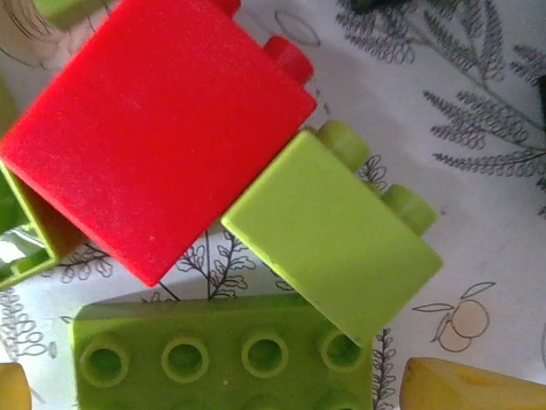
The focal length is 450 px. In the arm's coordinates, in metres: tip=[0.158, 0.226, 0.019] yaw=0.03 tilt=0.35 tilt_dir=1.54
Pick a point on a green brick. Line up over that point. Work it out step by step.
Green brick: pixel (182, 377)
Where the gripper would land: (216, 384)
Gap right in the image ≈ -0.007 m
Gap up in the image ≈ 0.003 m
Image right, in the arm's axes = (cos(yaw), sin(yaw)) = (cos(0.03), sin(0.03)) = (1.000, 0.030)
Image up, in the arm's axes = (-sin(yaw), cos(yaw)) = (-0.030, 1.000)
Move = gap right × image right + gap up × image up = -0.007 × (1.000, 0.030) + 0.003 × (-0.030, 1.000) = (-0.007, 0.003) m
Goal = tip + move = (0.158, 0.226) + (-0.007, 0.003) = (0.151, 0.229) m
Length of the move = √((-0.007)² + 0.003²) = 0.008 m
Lined up before moving (within 0.02 m)? 0.008 < 0.02, so yes
